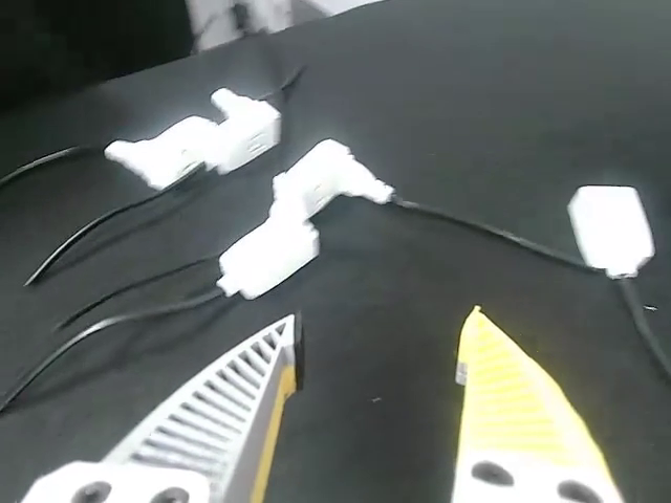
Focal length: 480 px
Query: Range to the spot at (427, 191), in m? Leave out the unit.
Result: 0.323
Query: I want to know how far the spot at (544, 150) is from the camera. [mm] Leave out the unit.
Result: 346
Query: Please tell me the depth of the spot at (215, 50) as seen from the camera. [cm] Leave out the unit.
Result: 44.8
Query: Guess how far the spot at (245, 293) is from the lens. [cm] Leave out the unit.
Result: 27.2
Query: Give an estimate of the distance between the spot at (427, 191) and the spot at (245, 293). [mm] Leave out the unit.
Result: 141
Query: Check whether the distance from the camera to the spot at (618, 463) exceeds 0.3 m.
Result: no
